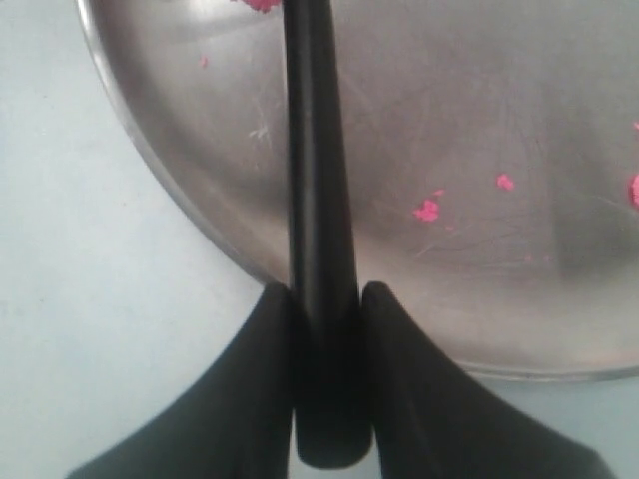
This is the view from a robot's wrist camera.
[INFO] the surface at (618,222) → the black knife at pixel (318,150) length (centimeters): 10
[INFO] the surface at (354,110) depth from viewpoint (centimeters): 16
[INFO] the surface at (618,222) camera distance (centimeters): 16
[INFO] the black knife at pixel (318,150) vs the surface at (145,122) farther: surface at (145,122)
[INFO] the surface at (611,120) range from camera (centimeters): 16
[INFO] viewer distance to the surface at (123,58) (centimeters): 15
